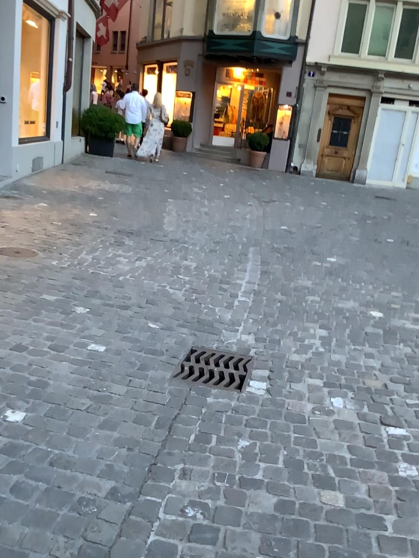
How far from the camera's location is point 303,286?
483cm

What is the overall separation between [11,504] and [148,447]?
0.60m

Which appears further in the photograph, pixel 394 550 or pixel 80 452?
pixel 80 452

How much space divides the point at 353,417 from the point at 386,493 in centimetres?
60

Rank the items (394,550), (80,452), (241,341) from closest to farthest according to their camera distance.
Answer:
(394,550) < (80,452) < (241,341)

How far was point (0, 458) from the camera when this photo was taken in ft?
6.78

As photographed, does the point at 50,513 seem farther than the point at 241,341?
No

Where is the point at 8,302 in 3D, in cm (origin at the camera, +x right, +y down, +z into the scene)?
(-125, 15, 362)

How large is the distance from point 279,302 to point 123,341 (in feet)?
4.87

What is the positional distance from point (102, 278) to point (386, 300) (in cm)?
225

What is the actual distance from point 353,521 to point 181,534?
23.4 inches

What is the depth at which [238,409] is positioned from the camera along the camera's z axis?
2699 millimetres

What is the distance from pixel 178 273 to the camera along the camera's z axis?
15.8ft

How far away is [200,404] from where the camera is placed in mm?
2711

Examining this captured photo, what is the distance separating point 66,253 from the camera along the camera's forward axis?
16.2ft

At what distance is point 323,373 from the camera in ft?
10.5

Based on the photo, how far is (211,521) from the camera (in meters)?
1.91

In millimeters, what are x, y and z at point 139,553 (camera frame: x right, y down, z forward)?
(-209, 828, 1730)

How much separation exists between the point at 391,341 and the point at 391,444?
1.38 metres

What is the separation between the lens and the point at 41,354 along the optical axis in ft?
9.70

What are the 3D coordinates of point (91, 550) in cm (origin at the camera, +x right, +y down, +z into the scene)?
(-35, 81, 171)

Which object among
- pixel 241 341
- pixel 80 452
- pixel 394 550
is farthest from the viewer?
pixel 241 341
